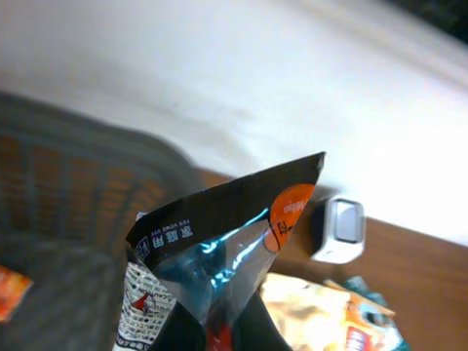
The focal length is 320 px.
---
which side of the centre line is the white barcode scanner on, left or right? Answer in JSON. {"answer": "right"}
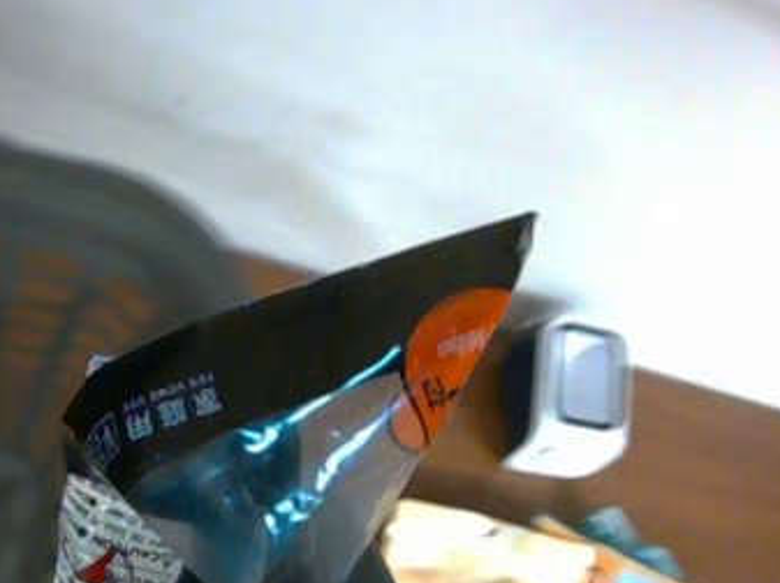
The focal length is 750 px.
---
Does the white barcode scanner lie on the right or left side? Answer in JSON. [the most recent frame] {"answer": "right"}
